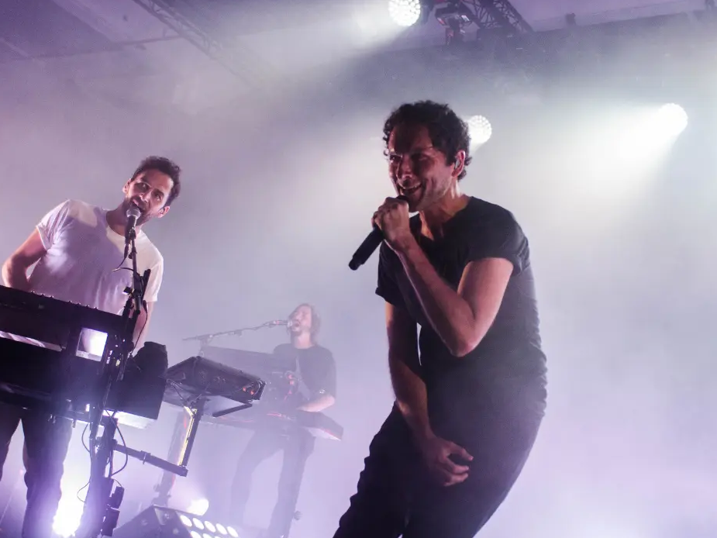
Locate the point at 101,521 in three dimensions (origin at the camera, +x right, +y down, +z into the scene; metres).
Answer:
(-1.08, 1.06, 3.15)

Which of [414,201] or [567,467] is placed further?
[567,467]

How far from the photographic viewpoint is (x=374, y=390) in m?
9.76

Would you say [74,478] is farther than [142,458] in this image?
Yes

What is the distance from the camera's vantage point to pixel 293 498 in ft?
20.3

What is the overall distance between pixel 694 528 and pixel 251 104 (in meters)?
7.50

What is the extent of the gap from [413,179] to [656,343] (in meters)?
6.88

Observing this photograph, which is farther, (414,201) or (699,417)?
(699,417)

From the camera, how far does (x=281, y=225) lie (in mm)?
10680

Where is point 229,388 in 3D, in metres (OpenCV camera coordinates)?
(-0.75, 0.70, 4.31)

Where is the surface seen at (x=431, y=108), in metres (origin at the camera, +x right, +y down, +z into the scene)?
(0.21, -0.46, 2.12)

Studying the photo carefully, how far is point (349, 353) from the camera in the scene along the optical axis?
10.1 m

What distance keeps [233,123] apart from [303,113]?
119 cm

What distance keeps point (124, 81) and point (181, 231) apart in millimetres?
2327

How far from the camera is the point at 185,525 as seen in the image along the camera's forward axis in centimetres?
478

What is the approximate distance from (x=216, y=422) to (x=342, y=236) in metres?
4.51

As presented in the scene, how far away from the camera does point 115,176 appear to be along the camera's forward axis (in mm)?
10823

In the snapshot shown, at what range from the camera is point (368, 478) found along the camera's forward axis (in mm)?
1926

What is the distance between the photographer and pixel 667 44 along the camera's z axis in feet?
23.3

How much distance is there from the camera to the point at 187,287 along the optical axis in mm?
10737

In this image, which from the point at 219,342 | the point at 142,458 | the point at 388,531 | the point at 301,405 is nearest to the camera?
the point at 388,531

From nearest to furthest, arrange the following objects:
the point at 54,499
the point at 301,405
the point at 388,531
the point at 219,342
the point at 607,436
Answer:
the point at 388,531 < the point at 54,499 < the point at 301,405 < the point at 607,436 < the point at 219,342

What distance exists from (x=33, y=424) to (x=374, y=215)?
6.93 feet
